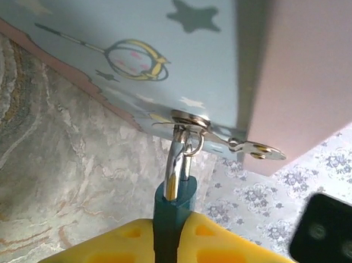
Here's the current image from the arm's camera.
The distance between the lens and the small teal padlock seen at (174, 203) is 8 cm.
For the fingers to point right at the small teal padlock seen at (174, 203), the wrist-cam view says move up.
